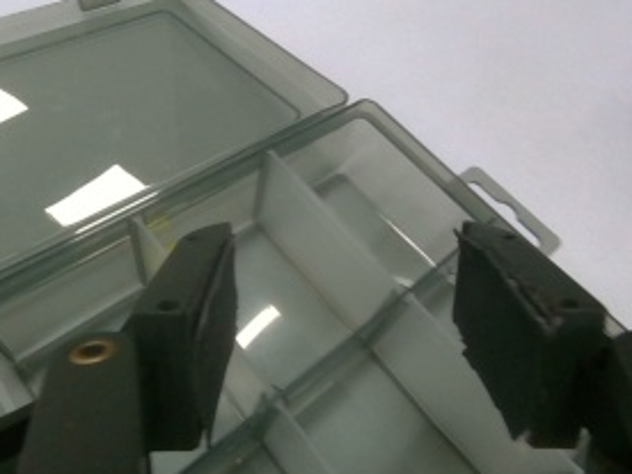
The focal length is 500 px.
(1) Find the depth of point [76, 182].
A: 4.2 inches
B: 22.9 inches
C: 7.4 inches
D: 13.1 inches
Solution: C: 7.4 inches
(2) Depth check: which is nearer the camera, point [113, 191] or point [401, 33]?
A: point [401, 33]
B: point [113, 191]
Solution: B: point [113, 191]
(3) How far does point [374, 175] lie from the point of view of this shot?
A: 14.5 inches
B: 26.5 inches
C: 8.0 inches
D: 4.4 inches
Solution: C: 8.0 inches
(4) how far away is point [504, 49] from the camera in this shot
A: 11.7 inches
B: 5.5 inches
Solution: A: 11.7 inches
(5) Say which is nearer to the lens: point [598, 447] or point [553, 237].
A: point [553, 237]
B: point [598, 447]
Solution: B: point [598, 447]
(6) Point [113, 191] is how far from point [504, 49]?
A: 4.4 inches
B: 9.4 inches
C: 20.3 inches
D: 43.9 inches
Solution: B: 9.4 inches
